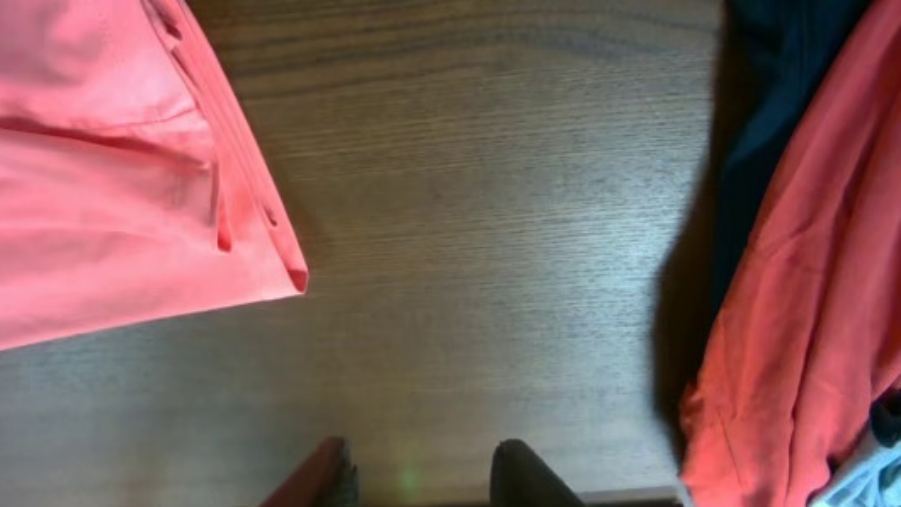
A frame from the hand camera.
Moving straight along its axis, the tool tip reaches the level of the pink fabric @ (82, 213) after 17 cm.
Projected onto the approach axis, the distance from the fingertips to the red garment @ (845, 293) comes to 13 cm.
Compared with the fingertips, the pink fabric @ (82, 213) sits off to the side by 16 cm to the left.
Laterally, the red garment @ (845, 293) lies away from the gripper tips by 18 cm to the right.
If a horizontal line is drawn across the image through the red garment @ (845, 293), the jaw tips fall below it.
